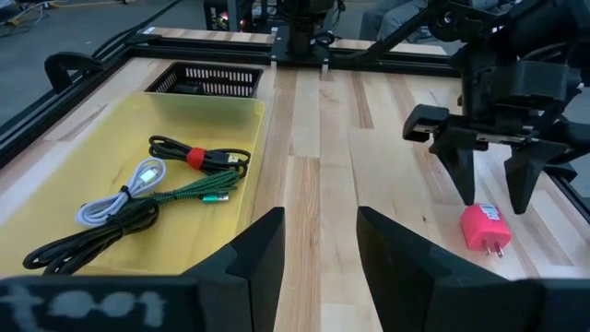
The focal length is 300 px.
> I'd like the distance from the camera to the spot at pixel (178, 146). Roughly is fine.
37 cm
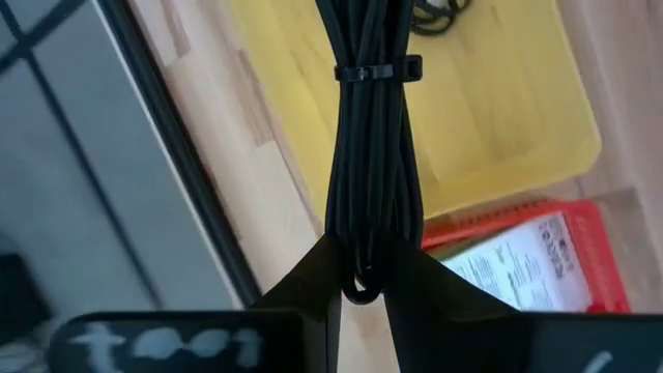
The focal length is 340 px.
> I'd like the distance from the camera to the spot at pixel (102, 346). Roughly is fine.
4 cm
